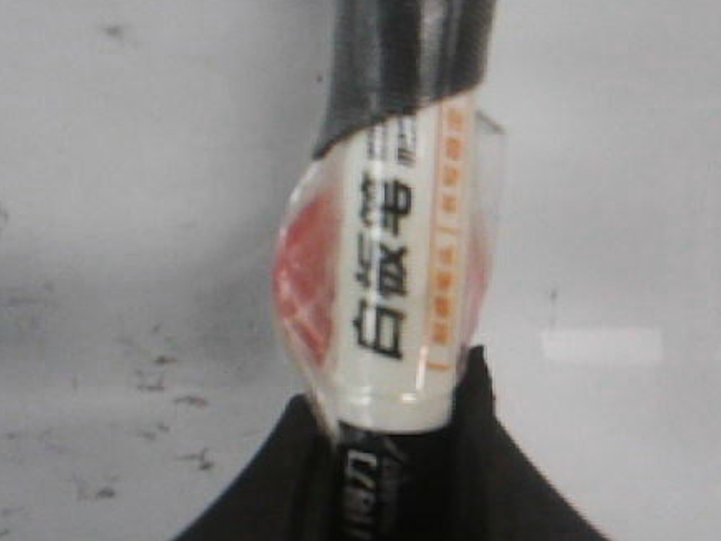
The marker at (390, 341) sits 9.8 cm from the camera.
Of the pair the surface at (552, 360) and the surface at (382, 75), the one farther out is the surface at (552, 360).
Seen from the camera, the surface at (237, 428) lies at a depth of 17.2 cm.
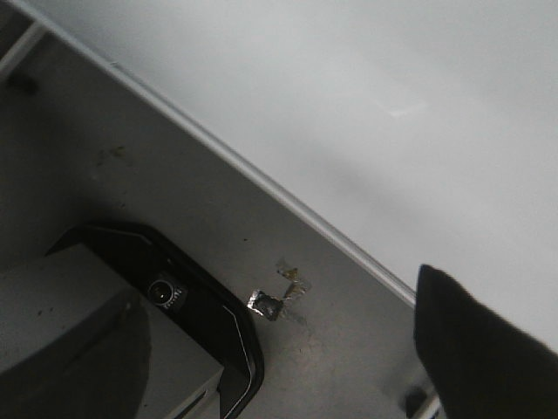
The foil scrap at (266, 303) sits 102.2 cm from the camera.
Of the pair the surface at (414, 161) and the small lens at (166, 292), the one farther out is the small lens at (166, 292).
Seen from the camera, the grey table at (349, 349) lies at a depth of 100.4 cm.
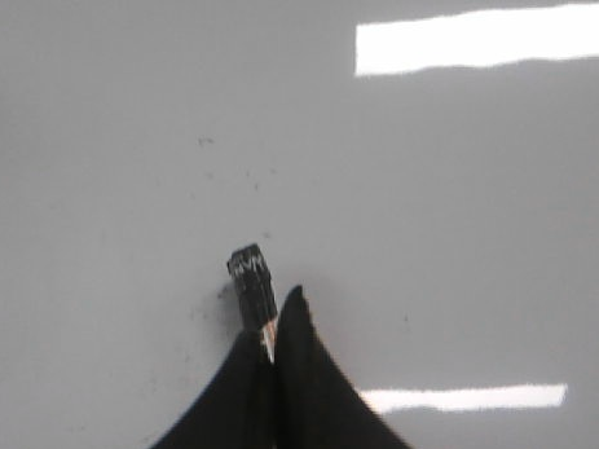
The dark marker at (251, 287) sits 34.9 cm from the camera.
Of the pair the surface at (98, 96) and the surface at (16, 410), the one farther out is the surface at (98, 96).
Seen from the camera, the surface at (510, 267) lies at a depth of 35.6 cm.
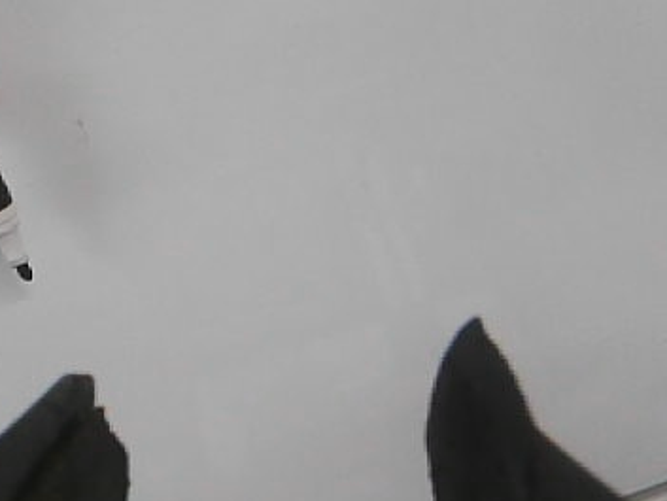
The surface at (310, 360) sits 40.0 cm from the camera.
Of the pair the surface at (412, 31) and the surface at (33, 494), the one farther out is the surface at (412, 31).
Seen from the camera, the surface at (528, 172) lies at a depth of 40.0 cm.
